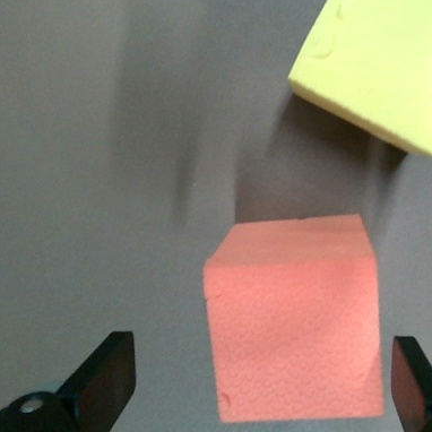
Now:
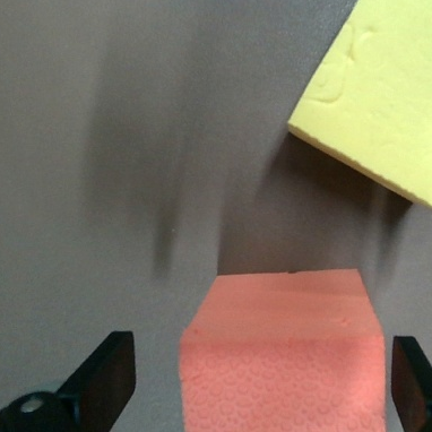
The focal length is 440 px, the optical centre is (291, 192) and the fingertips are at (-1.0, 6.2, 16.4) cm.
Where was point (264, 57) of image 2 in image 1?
[269, 26]
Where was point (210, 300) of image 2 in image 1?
[229, 239]
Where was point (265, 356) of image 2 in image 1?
[276, 276]
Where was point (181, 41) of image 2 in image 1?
[194, 15]
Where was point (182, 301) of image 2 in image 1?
[202, 248]
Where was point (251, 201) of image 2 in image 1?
[262, 157]
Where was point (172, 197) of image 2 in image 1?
[191, 154]
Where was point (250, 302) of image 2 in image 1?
[263, 239]
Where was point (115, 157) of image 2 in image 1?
[140, 122]
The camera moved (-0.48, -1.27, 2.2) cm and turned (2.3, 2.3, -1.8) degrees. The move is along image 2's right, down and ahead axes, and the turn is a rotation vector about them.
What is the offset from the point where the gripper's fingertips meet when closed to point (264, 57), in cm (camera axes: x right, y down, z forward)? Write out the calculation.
In image 1: (269, 26)
Lens distortion: small, but the shift is too small to rely on once the turn is undone
Depth by eye ≈ 17.6 cm
Right of the camera = (x - centre x) * depth / focal length = (264 - 291) * 17.6 / 440 = -1.1 cm
Down from the camera = (y - centre y) * depth / focal length = (57 - 192) * 17.6 / 440 = -5.4 cm
Offset = (right, down, depth) - fingertips = (-1.1, -5.4, 17.6) - (-1.0, 6.2, 16.4) = (-0.1, -11.6, 1.2) cm
Between the fingers? no
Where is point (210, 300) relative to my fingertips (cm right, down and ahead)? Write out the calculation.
In image 1: (229, 239)
Lens distortion: small
With the camera's turn undone = (229, 239) rotated by (-2.3, -2.3, 1.8) degrees = (209, 255)
Parallax in y = 255 - 300 = -45 px
Pixels from centre = 255 - 192 = 63 px
Depth = (focal length * move down - pixels from centre * move ahead) / parallax = (440 * (-1.27) - 63 * 2.2) / (-45) = (-558.8 - 138.6) / (-45) = -697.4 / (-45) = 15.5 cm
Right of the camera = (x - centre x) * depth / focal length = (210 - 291) * 15.5 / 440 = -2.9 cm
Down from the camera = (y - centre y) * depth / focal length = (300 - 192) * 15.5 / 440 = 3.8 cm
Offset = (right, down, depth) - fingertips = (-2.9, 3.8, 15.5) - (-1.0, 6.2, 16.4) = (-1.9, -2.4, -0.9) cm
Between the fingers? no
